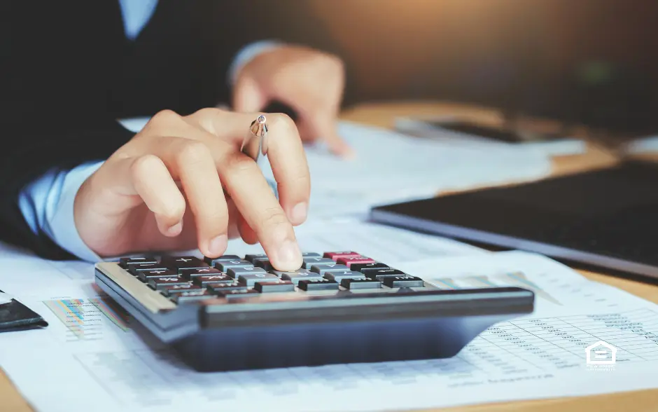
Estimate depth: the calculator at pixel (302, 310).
53.4 cm
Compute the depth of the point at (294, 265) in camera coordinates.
63.1 cm
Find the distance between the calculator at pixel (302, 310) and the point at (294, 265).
9.9 cm
